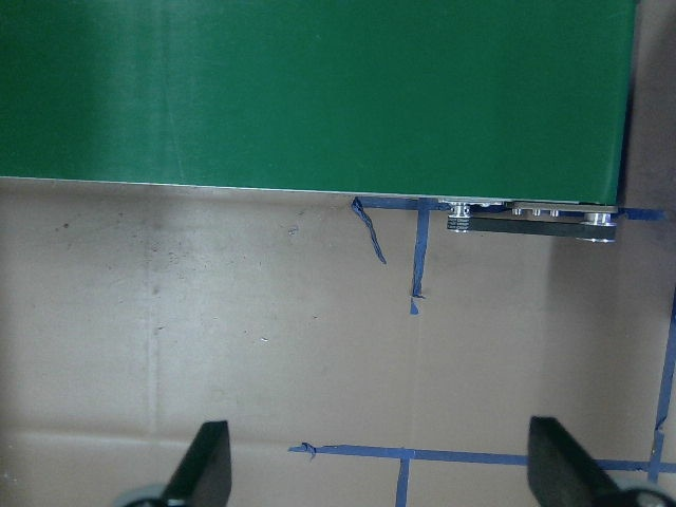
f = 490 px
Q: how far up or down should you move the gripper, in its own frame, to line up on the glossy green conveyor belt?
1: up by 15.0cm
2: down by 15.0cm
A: 1
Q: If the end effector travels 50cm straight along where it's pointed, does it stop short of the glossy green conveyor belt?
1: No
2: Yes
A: 1
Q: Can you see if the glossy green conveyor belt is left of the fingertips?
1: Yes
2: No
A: 2
